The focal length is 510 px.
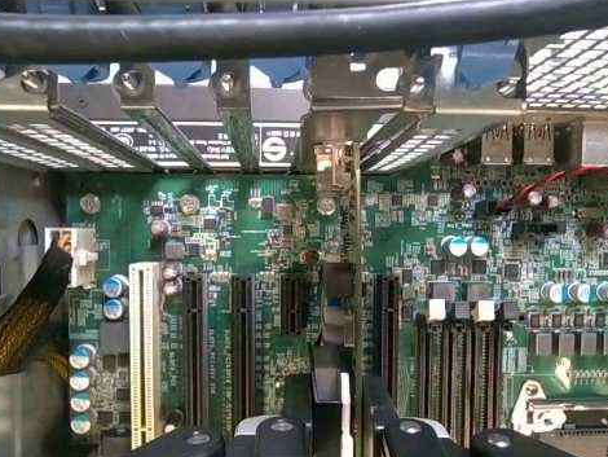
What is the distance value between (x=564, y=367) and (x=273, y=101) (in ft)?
0.58

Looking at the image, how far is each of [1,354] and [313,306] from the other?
11.9cm

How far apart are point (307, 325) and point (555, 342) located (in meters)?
0.11

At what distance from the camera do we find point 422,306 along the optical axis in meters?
0.22

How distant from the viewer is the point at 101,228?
0.708 ft

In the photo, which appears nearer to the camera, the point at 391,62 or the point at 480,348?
the point at 391,62

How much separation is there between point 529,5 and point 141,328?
0.586ft

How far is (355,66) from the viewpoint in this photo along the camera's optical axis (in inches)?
4.33

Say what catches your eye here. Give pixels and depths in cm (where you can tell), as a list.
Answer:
- gpu (336,317)
- processor socket (591,425): 22.7 cm

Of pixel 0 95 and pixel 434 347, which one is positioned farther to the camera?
pixel 434 347

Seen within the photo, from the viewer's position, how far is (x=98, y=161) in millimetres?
183

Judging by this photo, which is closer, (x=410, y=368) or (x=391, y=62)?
(x=391, y=62)

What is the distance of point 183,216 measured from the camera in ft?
0.72

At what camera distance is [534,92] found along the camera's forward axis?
6.74 inches

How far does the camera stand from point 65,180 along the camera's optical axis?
0.22 m

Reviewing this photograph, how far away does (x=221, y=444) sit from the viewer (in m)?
0.10

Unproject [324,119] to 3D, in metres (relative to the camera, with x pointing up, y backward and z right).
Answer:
(0.025, -0.121, 0.005)

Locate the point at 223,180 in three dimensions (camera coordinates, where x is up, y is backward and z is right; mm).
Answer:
(20, -220, -35)
